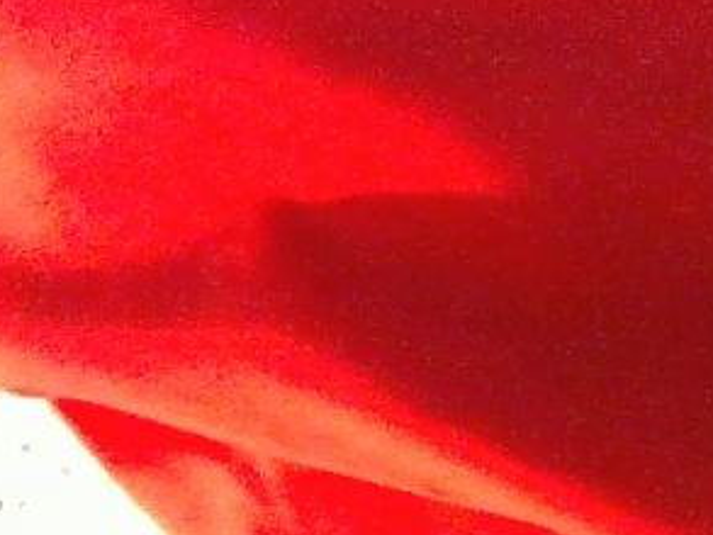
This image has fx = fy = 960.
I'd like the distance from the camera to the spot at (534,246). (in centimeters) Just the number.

14.2

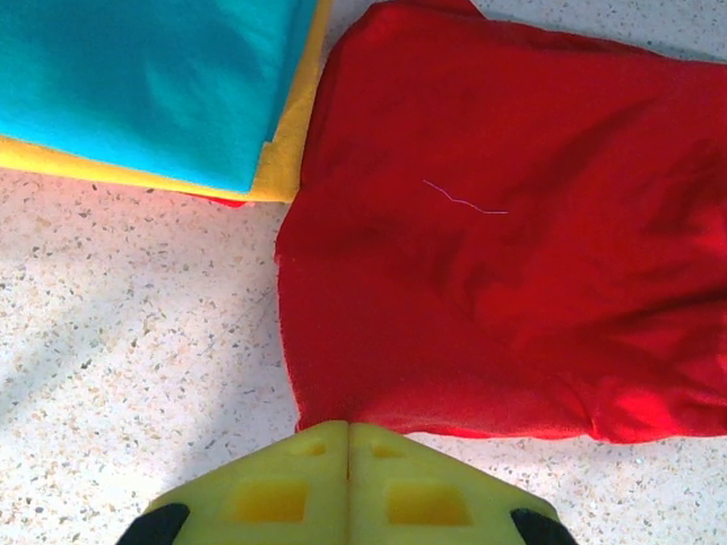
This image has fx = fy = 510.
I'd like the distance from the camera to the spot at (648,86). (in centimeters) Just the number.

30.3

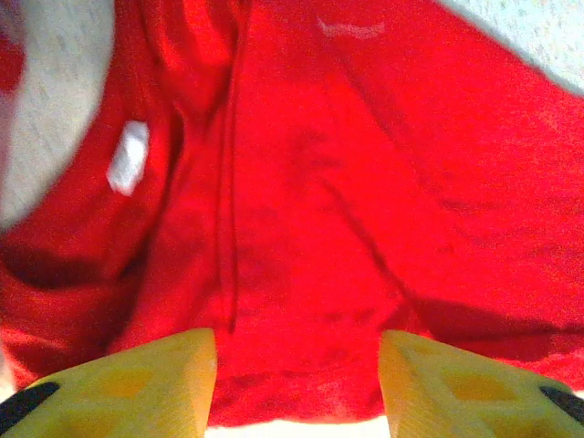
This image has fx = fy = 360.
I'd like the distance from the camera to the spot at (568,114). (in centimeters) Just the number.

24.0

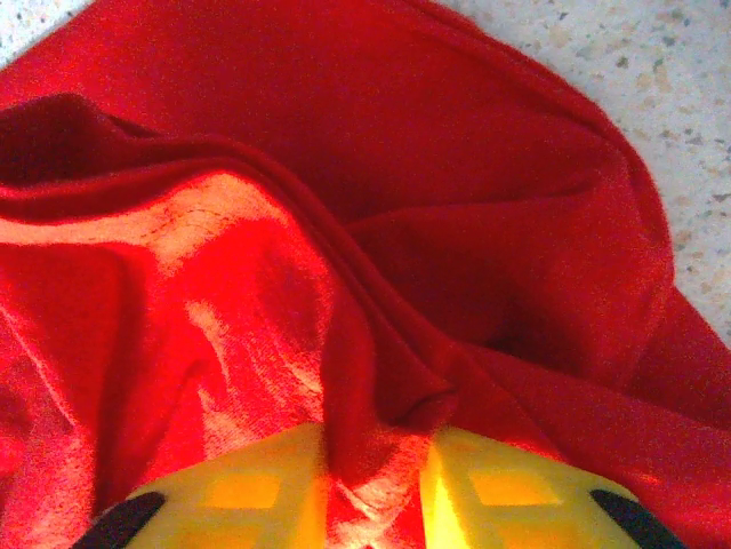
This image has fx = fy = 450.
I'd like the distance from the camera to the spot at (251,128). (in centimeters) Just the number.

11.9

